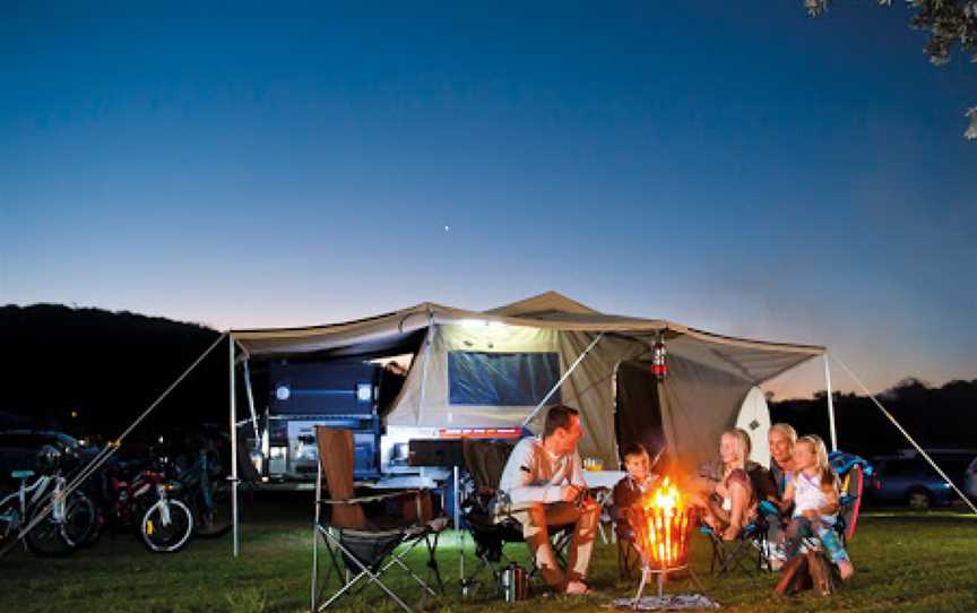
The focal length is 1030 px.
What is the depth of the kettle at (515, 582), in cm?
504.3
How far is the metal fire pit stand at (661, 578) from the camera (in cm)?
482.4
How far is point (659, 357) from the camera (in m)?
8.82
